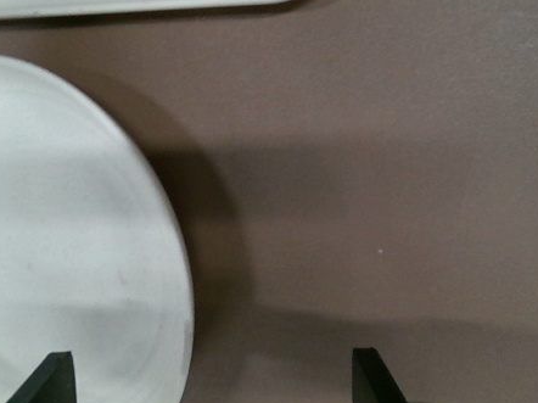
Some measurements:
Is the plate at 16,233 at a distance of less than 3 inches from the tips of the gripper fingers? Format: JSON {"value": false}
